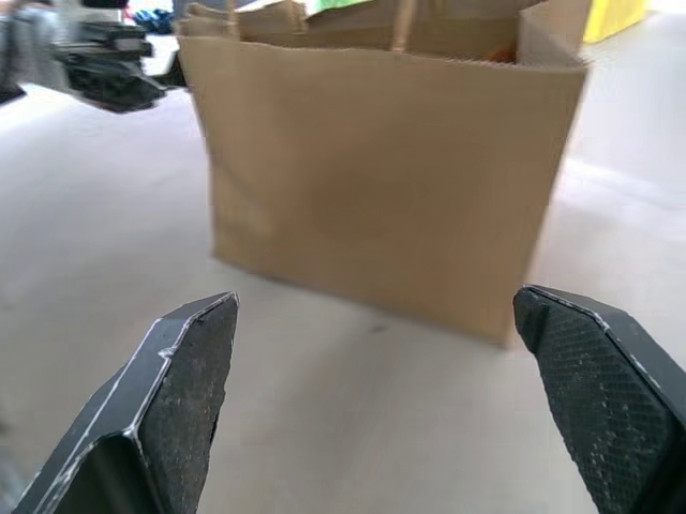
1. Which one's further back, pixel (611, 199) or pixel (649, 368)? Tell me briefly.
Of pixel (611, 199) and pixel (649, 368), the one with the larger depth is pixel (611, 199).
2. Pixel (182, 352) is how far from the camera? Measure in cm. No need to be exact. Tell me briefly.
Pixel (182, 352) sits 7 cm from the camera.
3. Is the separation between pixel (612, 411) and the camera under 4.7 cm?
no
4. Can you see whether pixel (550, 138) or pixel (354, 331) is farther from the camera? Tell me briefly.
As for pixel (550, 138) and pixel (354, 331), the farther away is pixel (354, 331).
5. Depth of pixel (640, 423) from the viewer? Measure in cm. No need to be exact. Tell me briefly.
Pixel (640, 423) sits 6 cm from the camera.
